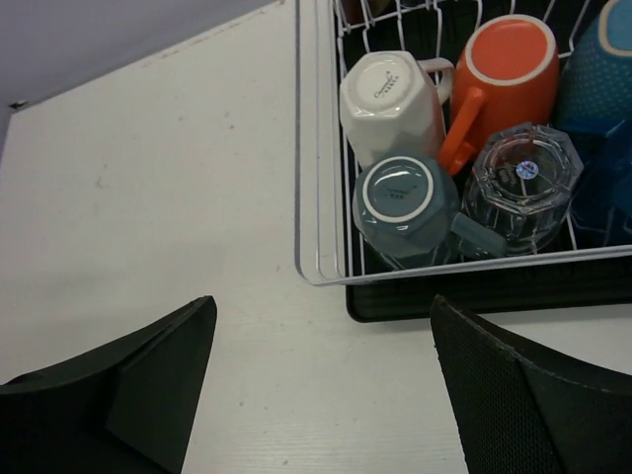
(1) What is the Euclidean distance from the gripper fingertips to the white cup at (391,114) in centimetres? Digits only.
Solution: 17.2
(2) Determine if the end effector, advanced 10 cm along its pointing direction, would still be short of the orange cup at (508,68). Return a boolean.
Solution: true
(3) How far should the hand move laterally to line up with the orange cup at (508,68) in centimetres?
Solution: right 12.6
(4) The blue mug at (593,104), left or right of the fingertips, and how much in centimetres?
Solution: right 19.3
(5) how far sideways is the grey mug at (407,202) from the tool tip
(Unit: centimetres)
Solution: right 5.6
